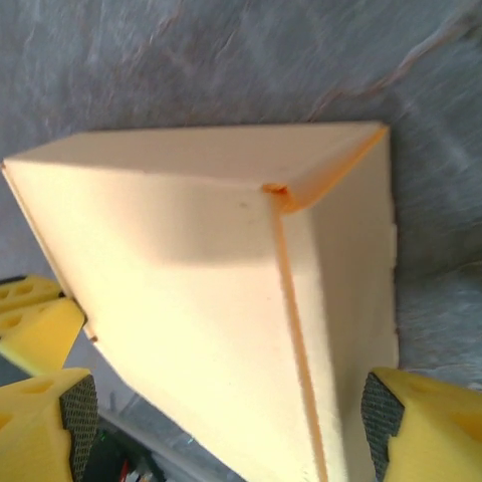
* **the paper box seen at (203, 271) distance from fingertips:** 28 mm.
